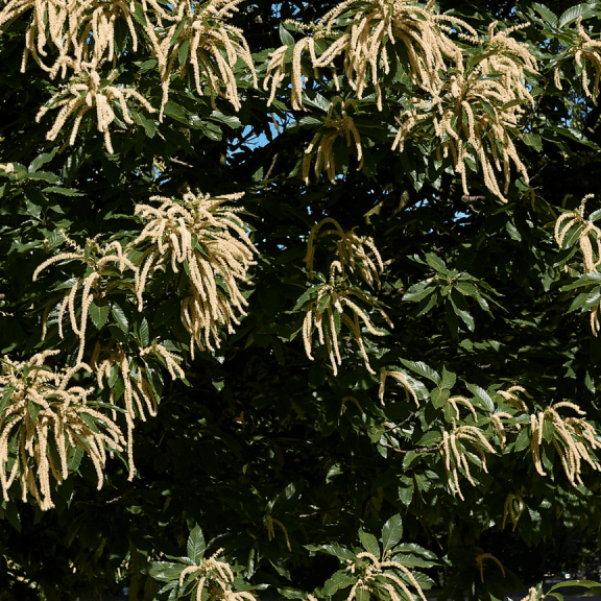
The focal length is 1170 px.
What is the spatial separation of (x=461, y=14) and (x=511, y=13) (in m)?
0.55

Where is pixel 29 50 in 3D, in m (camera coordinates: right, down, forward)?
(-1.07, -0.98, 4.70)

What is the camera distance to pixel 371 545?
437 centimetres

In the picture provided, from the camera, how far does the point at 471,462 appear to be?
4463mm

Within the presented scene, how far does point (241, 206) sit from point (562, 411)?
1650 millimetres

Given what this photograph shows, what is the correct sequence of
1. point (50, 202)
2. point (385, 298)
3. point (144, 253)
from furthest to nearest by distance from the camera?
1. point (385, 298)
2. point (50, 202)
3. point (144, 253)

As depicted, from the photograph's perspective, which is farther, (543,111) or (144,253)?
(543,111)

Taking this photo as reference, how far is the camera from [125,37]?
4554mm

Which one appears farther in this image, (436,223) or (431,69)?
(436,223)

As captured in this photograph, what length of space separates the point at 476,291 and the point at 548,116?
1.10 m

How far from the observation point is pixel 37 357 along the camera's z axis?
155 inches

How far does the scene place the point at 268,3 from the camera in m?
6.13

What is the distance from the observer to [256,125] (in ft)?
17.8

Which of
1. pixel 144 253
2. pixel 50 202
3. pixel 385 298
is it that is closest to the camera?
pixel 144 253

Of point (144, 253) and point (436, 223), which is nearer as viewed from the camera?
point (144, 253)

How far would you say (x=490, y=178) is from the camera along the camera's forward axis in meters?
4.36

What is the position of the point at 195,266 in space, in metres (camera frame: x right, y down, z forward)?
(-0.34, -0.11, 3.83)

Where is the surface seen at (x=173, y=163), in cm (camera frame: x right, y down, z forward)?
(-58, -63, 546)

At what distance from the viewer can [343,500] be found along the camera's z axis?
5363 millimetres

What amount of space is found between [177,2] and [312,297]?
139cm

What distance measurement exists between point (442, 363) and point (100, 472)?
1.83m

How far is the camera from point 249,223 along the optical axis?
5.38 meters

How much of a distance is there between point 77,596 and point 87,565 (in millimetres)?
4341
